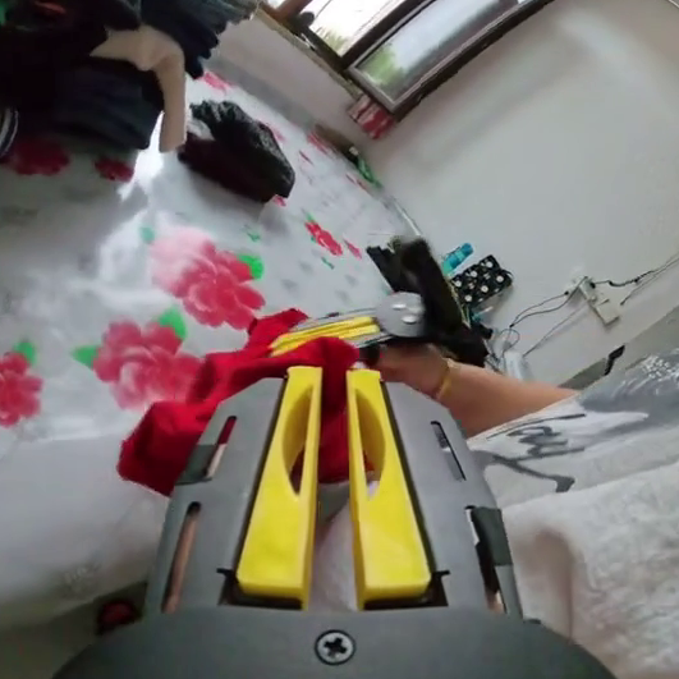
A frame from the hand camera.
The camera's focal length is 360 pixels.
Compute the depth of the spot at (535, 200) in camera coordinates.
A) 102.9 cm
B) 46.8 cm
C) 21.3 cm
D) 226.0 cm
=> D
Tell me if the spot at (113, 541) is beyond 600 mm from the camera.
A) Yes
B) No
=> B
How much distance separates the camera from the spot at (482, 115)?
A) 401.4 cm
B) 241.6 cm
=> B
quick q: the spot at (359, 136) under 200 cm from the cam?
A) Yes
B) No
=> B
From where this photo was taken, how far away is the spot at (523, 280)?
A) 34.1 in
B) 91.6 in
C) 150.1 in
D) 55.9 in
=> B
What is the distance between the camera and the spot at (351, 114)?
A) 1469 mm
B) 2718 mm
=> B
